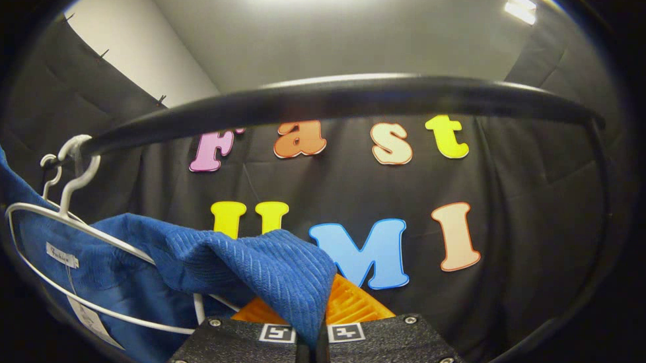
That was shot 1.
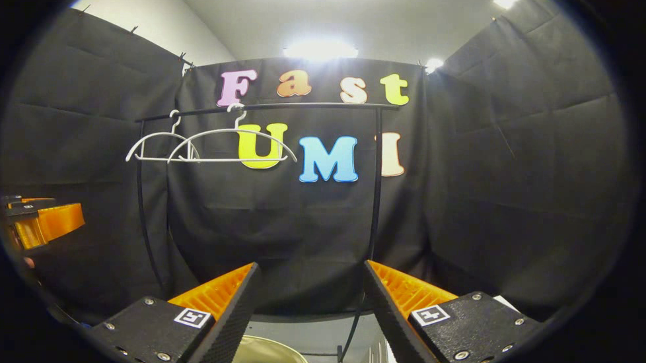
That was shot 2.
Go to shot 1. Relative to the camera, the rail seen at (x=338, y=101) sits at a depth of 6 cm.
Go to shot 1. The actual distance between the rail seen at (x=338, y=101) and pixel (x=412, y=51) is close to 256 cm.
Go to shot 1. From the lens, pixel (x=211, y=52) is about 178 cm away.
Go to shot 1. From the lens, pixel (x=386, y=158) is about 81 cm away.
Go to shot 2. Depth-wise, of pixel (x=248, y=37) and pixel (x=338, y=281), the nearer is pixel (x=338, y=281).
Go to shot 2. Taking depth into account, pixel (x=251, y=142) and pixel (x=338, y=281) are 108 cm apart.
